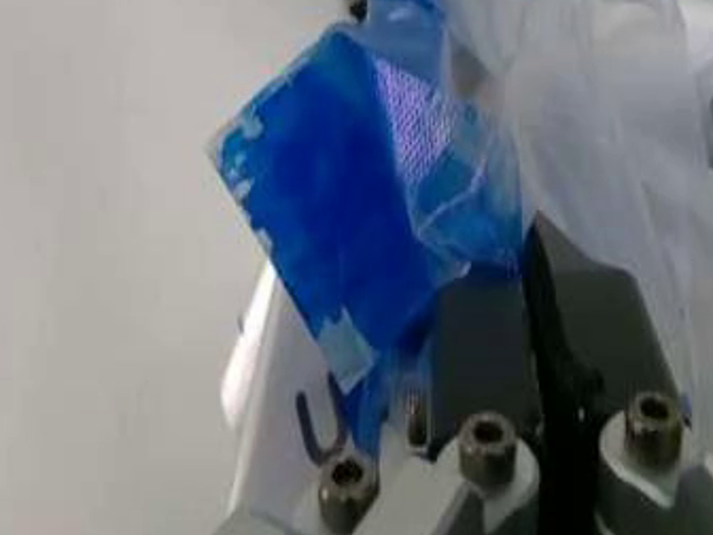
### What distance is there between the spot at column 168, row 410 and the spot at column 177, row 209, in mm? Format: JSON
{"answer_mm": 104}

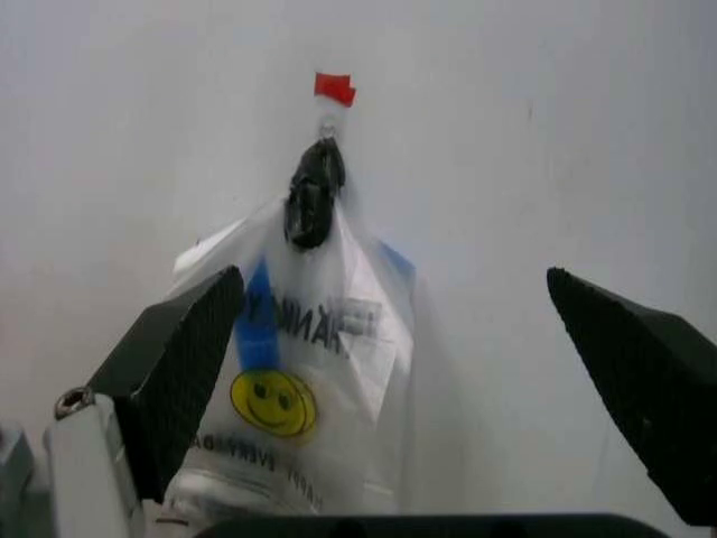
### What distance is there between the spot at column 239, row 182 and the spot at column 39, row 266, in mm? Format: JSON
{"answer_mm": 350}

